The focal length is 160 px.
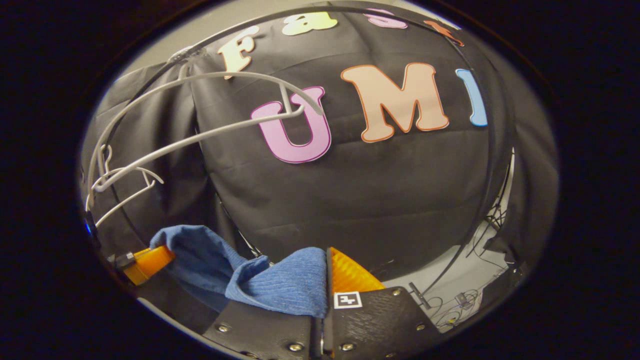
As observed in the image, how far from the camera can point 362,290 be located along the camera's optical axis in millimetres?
76

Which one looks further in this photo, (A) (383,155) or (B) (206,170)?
(B) (206,170)

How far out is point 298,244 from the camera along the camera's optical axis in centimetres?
75.9

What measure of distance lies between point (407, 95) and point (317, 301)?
0.601m

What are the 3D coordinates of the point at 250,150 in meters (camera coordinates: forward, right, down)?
(0.598, -0.291, -0.154)

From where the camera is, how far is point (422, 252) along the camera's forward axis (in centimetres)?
68.3

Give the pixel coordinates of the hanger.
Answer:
(200, 135)

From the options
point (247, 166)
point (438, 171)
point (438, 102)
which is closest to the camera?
point (438, 102)

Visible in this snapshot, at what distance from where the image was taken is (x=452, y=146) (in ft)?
1.458

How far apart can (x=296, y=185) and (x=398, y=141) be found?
430mm

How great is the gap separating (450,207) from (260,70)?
1050 millimetres

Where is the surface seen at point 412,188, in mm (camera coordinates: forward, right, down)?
(556, 357, 20)

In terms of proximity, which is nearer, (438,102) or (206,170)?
(438,102)

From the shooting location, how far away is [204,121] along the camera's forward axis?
0.573 metres

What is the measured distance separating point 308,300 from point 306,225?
652 millimetres

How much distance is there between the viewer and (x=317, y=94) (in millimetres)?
471

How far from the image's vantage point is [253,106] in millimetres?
531

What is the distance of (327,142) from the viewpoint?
55.7cm
